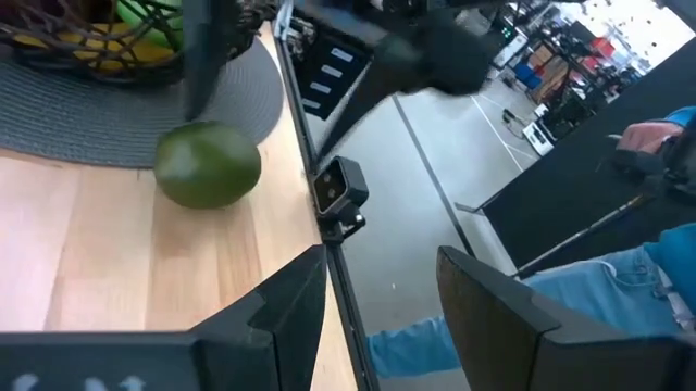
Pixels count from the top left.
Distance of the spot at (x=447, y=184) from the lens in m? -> It's 2.67 metres away.
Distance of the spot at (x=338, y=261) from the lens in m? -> It's 0.35 metres away.
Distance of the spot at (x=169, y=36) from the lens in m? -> It's 0.30 metres away.
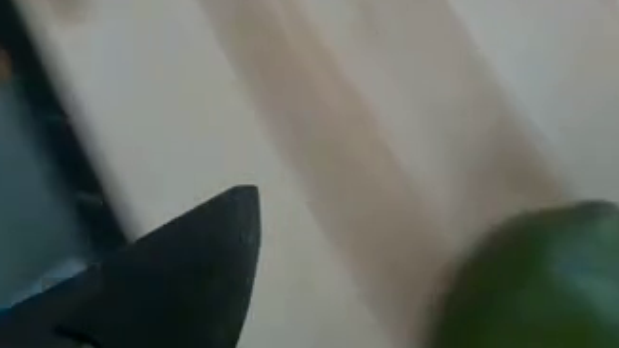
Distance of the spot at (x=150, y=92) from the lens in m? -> It's 0.26 metres away.
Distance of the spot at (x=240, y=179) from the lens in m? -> It's 0.24 metres away.
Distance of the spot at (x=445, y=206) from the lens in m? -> It's 0.21 metres away.
